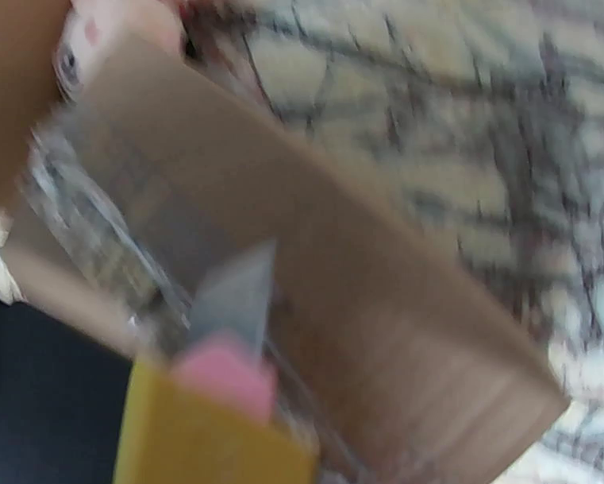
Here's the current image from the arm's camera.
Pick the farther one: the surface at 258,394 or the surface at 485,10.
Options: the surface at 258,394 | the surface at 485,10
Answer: the surface at 485,10
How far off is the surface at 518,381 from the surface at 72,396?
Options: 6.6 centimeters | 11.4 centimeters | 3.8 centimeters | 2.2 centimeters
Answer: 11.4 centimeters
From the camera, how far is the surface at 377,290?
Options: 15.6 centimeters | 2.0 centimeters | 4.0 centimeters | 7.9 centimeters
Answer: 15.6 centimeters
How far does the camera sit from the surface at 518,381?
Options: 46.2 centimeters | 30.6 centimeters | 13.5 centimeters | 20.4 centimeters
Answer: 13.5 centimeters
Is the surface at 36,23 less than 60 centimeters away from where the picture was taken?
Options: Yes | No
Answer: Yes
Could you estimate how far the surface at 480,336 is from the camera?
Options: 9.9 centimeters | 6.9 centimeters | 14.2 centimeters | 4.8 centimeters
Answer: 14.2 centimeters
